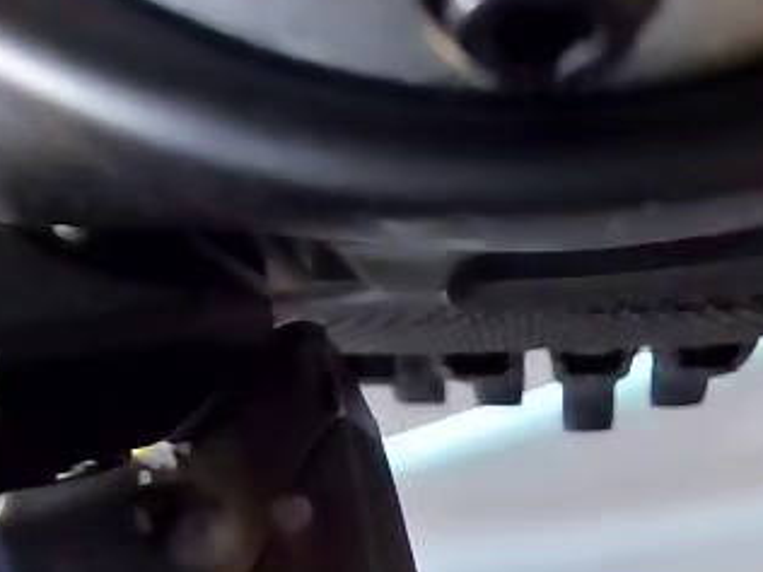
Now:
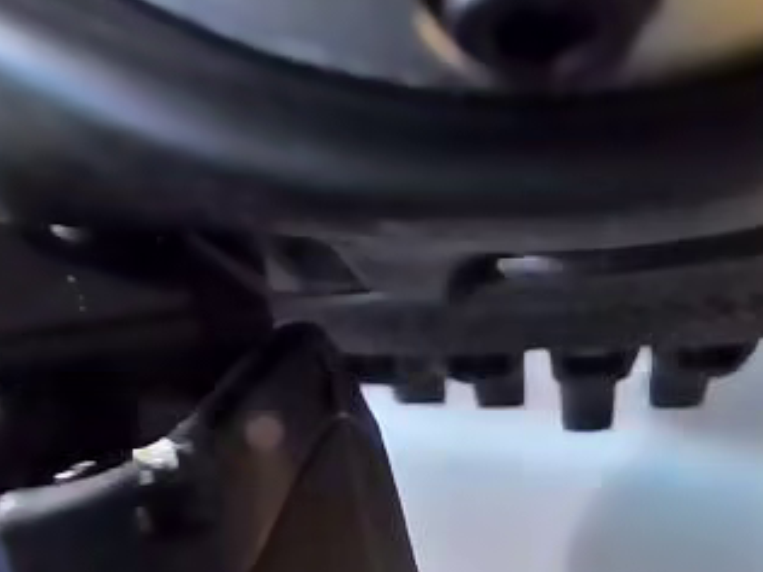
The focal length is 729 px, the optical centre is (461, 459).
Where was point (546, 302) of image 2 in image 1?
on the gripper
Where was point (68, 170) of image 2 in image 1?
on the gripper
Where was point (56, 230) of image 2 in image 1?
on the gripper
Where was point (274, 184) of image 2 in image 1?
on the gripper
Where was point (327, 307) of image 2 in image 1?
on the gripper
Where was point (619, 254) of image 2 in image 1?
on the gripper
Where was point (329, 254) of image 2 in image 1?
on the gripper
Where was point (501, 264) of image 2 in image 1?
on the gripper
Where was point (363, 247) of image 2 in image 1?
on the gripper
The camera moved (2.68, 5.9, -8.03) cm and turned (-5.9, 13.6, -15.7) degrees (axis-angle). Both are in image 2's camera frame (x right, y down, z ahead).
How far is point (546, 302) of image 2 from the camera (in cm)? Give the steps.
Same point in image 1: it moves with the camera, so can't triangulate
Depth by eye ~ 7.8 cm
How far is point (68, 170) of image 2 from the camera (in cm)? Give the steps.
Same point in image 1: it moves with the camera, so can't triangulate
Depth by eye ~ 5.7 cm
